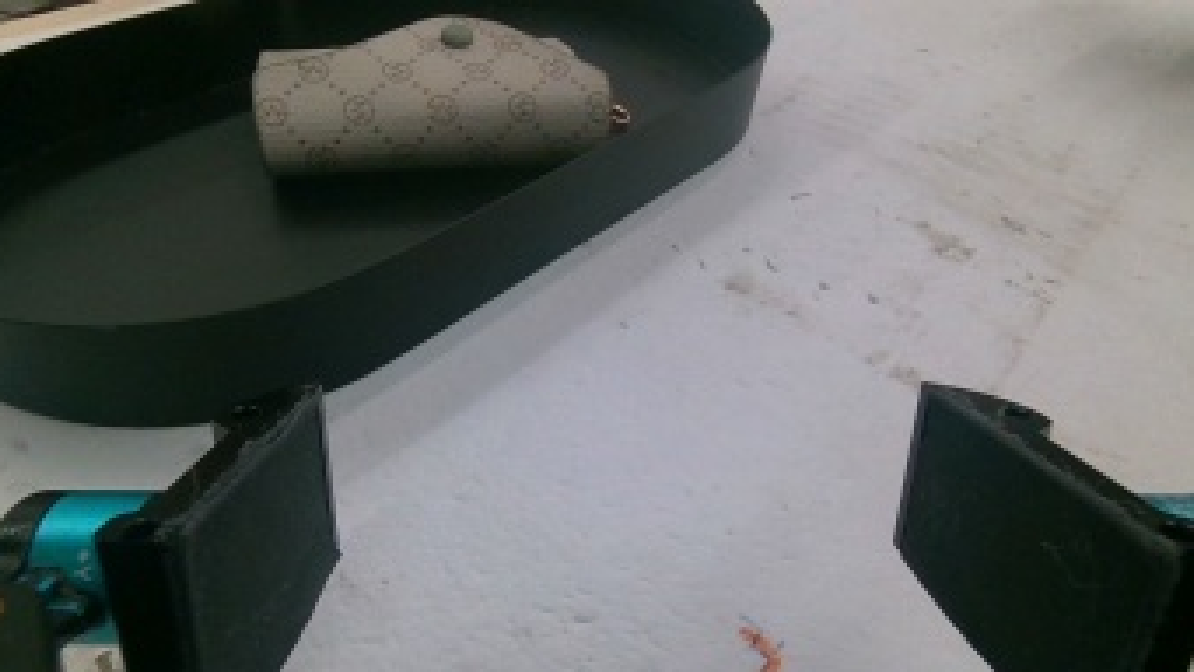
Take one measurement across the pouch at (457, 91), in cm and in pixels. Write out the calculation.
True size ≈ 10.9 cm
Opposite edges: (253, 100), (610, 86)
Size in the image = √((610 - 253)² + (100 - 86)²) = 357 px
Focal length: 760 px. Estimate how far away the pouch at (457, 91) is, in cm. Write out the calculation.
Depth = focal length · true size / size in the image = 760 · 10.9 / 357 = 23.2 cm
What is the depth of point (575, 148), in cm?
24.6
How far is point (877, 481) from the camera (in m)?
0.175
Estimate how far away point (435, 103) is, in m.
0.230
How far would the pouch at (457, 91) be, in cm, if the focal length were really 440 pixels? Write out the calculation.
Depth = focal length · true size / size in the image = 440 · 10.9 / 357 = 13.4 cm
